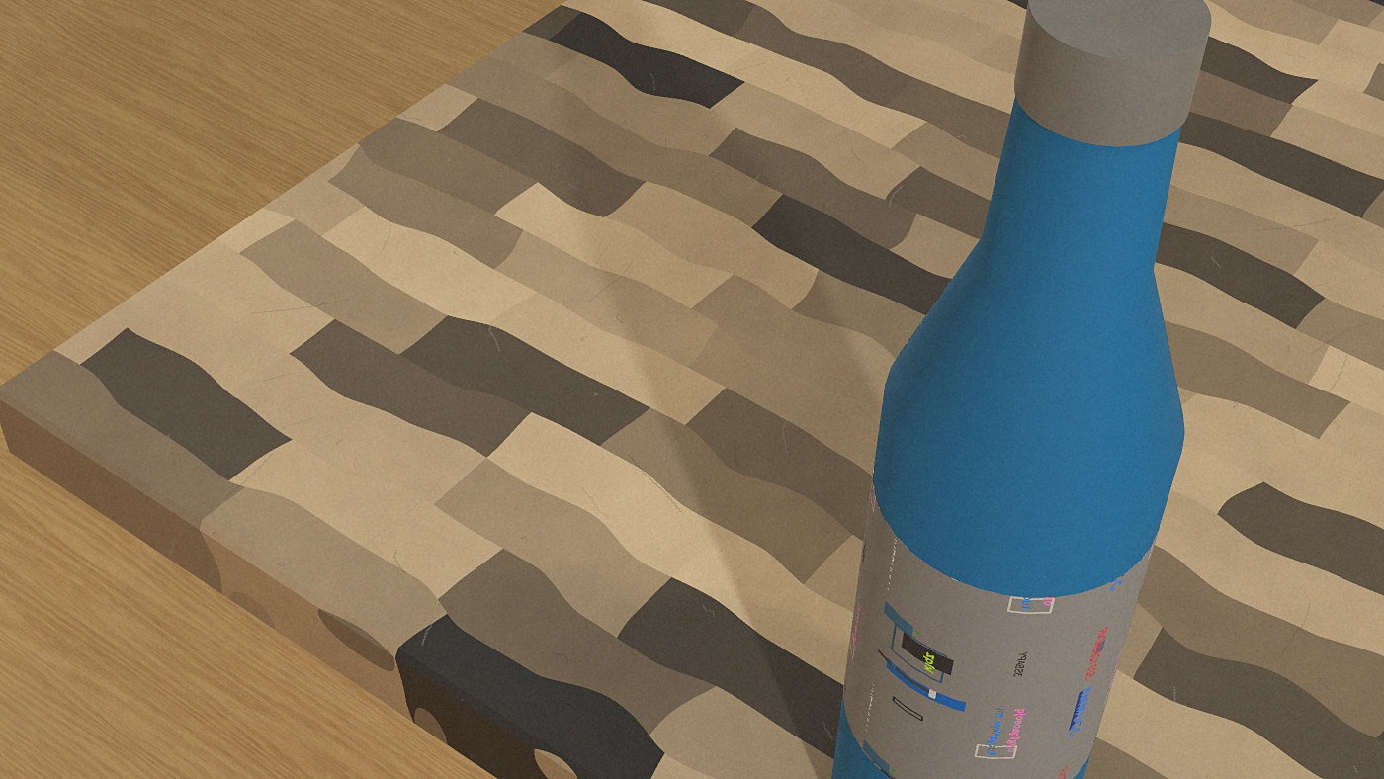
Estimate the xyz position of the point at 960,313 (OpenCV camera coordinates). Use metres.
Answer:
(0.050, -0.014, 0.347)

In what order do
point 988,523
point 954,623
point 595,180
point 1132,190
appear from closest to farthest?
point 1132,190 < point 988,523 < point 954,623 < point 595,180

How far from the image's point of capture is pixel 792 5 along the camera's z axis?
0.728m

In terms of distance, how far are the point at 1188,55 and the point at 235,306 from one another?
0.372m

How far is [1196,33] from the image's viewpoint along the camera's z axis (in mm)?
302

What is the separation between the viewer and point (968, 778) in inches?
16.15

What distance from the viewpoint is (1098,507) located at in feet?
1.149

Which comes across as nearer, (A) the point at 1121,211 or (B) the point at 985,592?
(A) the point at 1121,211

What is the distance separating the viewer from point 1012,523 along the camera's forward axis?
0.352 meters

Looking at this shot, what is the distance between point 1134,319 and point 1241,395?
0.255 meters

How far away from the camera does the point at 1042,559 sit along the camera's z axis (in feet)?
1.174

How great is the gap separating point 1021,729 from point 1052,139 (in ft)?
0.469

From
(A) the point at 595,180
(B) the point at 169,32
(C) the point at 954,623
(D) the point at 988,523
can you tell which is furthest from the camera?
(B) the point at 169,32

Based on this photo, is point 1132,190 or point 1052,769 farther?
point 1052,769

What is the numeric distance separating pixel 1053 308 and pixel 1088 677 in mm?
98

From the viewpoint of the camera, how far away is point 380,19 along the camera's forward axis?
6.043ft

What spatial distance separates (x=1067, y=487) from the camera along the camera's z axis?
0.347 metres

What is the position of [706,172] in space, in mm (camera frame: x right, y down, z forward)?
(5, -76, 650)

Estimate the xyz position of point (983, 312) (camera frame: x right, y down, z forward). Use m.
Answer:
(0.054, -0.014, 0.342)

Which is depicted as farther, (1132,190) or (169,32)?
(169,32)

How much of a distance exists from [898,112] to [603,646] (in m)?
0.267

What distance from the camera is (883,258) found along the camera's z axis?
24.35 inches

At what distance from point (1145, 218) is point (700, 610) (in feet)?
0.725
